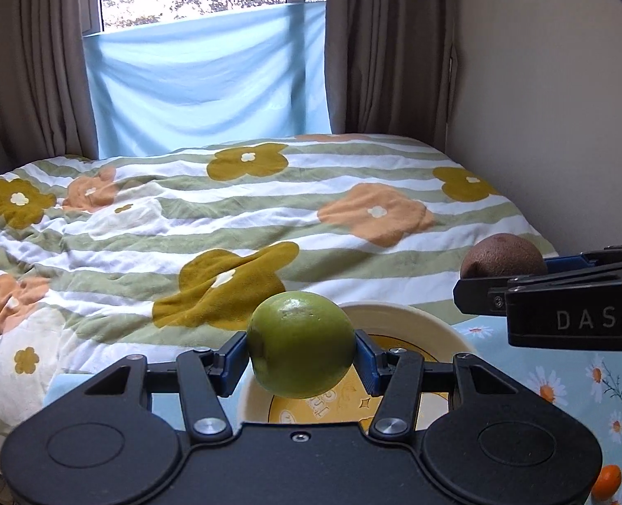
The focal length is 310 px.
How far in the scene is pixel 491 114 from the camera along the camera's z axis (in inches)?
37.04

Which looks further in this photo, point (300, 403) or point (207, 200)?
point (207, 200)

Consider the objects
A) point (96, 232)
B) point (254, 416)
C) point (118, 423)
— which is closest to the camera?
point (118, 423)

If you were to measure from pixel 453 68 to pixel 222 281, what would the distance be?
125.0 cm

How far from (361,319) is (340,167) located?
0.737m

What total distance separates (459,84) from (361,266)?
104.4 cm

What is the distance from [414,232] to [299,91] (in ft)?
3.182

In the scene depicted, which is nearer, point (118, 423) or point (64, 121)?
point (118, 423)

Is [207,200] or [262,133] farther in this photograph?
[262,133]

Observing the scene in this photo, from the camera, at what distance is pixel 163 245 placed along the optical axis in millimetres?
669

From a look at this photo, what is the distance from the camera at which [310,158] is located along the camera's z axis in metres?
0.958

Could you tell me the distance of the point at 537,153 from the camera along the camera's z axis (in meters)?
0.770

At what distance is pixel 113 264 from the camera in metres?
0.618

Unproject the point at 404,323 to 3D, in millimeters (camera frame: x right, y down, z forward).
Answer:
(83, 62, 257)

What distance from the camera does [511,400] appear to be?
61 millimetres

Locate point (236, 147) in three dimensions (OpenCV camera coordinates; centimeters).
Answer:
(-26.4, -38.1, 103.5)

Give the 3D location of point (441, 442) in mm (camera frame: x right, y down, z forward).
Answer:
(28, 40, 51)

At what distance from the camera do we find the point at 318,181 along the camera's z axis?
2.840 feet

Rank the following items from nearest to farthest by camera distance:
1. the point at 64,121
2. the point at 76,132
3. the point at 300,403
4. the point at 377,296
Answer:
the point at 300,403, the point at 377,296, the point at 64,121, the point at 76,132

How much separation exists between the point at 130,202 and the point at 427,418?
35.89 inches

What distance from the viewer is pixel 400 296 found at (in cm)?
55.1

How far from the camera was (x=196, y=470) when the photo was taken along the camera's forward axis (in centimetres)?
4.5

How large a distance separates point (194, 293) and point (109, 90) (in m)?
1.191
